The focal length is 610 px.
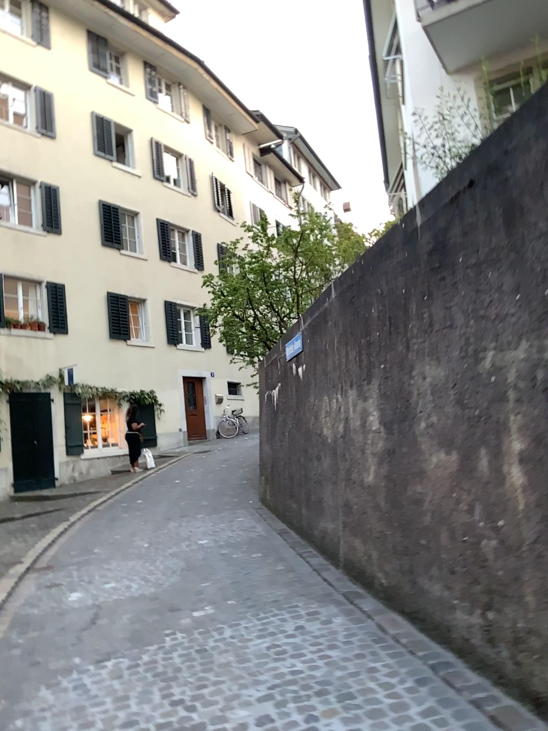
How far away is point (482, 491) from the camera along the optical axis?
9.71 ft

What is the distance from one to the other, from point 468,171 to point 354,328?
192cm

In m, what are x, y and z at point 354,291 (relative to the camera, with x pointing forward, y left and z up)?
(4.87, -0.65, 0.53)

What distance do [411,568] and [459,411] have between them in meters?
1.14

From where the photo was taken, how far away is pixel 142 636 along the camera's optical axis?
400 cm

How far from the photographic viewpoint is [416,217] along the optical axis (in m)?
3.74

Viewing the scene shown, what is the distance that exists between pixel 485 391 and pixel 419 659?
1.45 metres

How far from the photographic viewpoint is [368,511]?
444cm

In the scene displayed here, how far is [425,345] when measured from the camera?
3600mm

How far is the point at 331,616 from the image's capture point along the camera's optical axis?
155 inches

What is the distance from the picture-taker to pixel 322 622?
386 cm

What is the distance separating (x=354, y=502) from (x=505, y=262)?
252 centimetres

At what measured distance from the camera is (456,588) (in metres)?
3.16

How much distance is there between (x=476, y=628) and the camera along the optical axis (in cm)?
295

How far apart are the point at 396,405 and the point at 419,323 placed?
2.01 feet

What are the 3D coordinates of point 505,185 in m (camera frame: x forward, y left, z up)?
(2.78, -1.06, 0.79)

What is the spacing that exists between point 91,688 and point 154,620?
0.98 m

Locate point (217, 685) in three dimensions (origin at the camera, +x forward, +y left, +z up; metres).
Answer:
(3.18, 0.29, -1.71)
